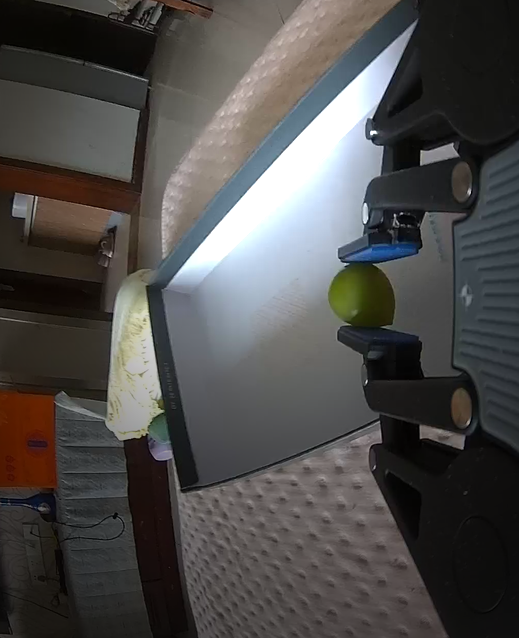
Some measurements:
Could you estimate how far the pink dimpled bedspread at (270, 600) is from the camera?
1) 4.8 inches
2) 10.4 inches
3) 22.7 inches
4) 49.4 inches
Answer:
2) 10.4 inches
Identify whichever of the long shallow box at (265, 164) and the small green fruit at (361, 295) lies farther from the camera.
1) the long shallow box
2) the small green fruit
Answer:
1) the long shallow box
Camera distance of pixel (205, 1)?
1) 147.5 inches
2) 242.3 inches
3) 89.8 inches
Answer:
3) 89.8 inches
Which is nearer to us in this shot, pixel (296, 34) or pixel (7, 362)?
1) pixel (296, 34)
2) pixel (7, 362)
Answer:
1) pixel (296, 34)
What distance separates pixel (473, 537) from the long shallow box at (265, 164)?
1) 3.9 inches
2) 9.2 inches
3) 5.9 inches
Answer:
2) 9.2 inches
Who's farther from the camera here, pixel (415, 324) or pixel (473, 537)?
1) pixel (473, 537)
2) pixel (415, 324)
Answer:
2) pixel (415, 324)
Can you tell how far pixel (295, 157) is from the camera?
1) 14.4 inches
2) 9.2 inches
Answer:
2) 9.2 inches
